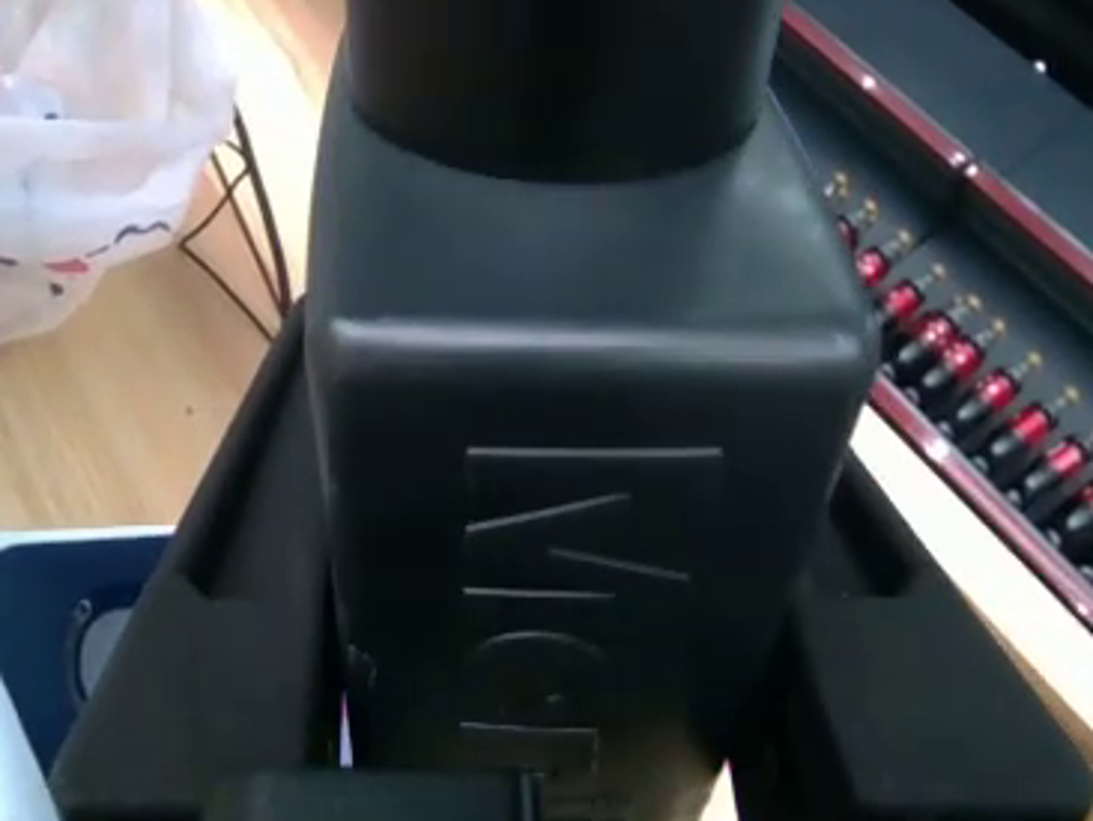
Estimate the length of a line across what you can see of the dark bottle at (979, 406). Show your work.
Physical span ≈ 19.8 cm
Endpoints: (947, 437), (1036, 353)
Span in the image = √((1036 − 947)² + (437 − 353)²) = 122 px
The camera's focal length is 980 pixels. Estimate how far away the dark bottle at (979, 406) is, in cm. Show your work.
Distance from the camera = focal length × physical span ÷ span in the image = 980 × 19.8 ÷ 122 = 159.0 cm
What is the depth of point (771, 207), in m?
0.064
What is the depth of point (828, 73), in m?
1.767
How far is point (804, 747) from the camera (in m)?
0.073
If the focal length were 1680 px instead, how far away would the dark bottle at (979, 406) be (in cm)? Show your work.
Distance from the camera = focal length × physical span ÷ span in the image = 1680 × 19.8 ÷ 122 = 272.7 cm
